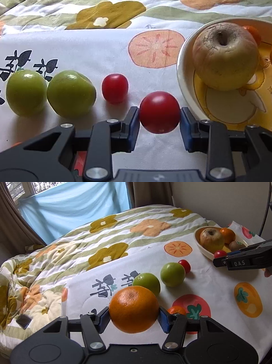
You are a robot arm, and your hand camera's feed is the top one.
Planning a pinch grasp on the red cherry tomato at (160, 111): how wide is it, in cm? To grasp the red cherry tomato at (160, 111), the gripper must open about 2.7 cm.
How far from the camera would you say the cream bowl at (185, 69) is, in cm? The distance between the lens and the cream bowl at (185, 69) is 22.9 cm.
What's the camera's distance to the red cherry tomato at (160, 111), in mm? The distance between the lens and the red cherry tomato at (160, 111) is 130 mm.
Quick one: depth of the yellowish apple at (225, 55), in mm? Measured from the camera, the yellowish apple at (225, 55) is 194 mm away.
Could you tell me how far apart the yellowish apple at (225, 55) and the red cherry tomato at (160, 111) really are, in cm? A string stretched from the yellowish apple at (225, 55) to the red cherry tomato at (160, 111) would measure 9.8 cm.
